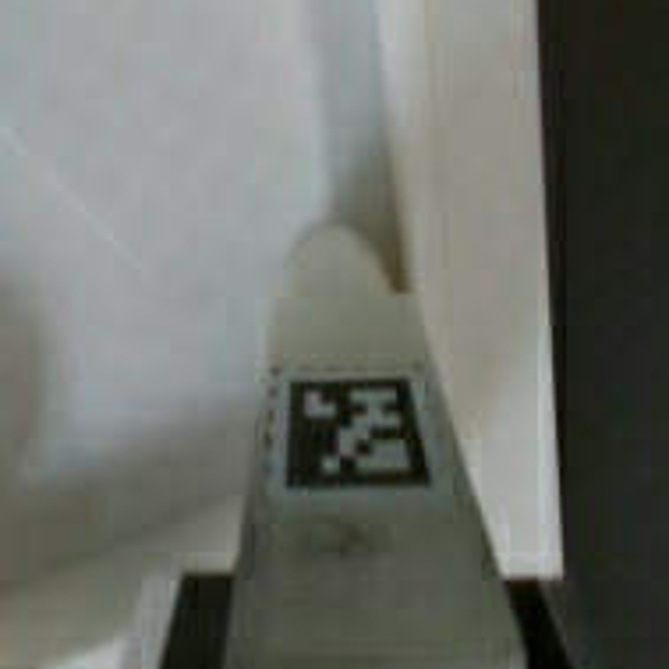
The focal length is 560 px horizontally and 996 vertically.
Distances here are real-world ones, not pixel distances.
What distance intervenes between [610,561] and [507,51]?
0.339ft

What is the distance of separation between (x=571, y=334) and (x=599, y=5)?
4.8cm

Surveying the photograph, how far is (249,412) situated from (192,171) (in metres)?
0.04

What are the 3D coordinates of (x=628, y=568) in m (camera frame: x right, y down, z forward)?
(0.088, 0.039, 0.171)

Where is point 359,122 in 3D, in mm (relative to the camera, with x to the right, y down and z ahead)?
(6, -29, 137)

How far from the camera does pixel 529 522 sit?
0.13 meters

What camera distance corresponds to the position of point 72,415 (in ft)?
0.48

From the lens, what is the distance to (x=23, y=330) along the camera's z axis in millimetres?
141

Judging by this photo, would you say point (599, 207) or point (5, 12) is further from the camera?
point (599, 207)

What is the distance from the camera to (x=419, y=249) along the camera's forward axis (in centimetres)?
11.8

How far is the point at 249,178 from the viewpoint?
0.14 m

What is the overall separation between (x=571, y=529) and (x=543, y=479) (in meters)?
0.04

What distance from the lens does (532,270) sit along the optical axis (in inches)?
4.74

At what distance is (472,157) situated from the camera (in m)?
0.12

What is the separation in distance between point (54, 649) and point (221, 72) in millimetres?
89

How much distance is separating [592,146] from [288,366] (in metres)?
0.10

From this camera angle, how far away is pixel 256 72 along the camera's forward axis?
133 mm

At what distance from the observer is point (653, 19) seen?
0.457ft

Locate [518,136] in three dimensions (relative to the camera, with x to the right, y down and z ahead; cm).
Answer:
(3.7, -2.3, 11.4)

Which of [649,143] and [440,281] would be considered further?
[649,143]

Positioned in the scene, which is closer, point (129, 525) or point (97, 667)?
point (97, 667)
